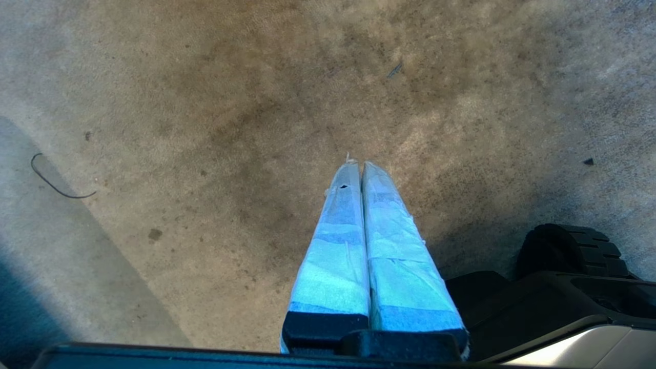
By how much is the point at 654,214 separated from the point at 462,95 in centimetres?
35.6

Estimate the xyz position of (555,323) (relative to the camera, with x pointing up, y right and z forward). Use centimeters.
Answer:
(-11.5, 19.6, 28.3)

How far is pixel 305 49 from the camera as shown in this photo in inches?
17.18

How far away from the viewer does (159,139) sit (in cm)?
47.7

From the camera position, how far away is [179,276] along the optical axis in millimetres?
546

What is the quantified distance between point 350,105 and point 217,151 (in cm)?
20.2

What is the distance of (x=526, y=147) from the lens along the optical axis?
1.551 feet

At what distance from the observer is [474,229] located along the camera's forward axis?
1.680ft

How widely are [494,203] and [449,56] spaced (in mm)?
227

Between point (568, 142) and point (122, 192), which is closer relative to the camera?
point (568, 142)

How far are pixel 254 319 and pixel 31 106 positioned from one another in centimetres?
46.2

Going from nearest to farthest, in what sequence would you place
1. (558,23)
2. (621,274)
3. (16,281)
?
1. (621,274)
2. (558,23)
3. (16,281)

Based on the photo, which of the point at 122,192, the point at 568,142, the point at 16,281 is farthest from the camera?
the point at 16,281

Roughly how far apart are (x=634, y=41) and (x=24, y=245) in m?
0.940

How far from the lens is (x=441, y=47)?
1.422 feet

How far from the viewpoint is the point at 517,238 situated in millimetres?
515

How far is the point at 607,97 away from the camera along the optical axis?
1.469 ft

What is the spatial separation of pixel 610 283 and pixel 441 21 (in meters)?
0.353

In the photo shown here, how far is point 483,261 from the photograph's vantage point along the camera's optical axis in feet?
1.736

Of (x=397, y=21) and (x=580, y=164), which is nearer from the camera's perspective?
(x=397, y=21)

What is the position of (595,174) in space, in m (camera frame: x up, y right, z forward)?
(0.023, 0.393, 0.482)

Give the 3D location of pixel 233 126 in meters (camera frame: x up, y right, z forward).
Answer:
(0.089, -0.133, 0.469)
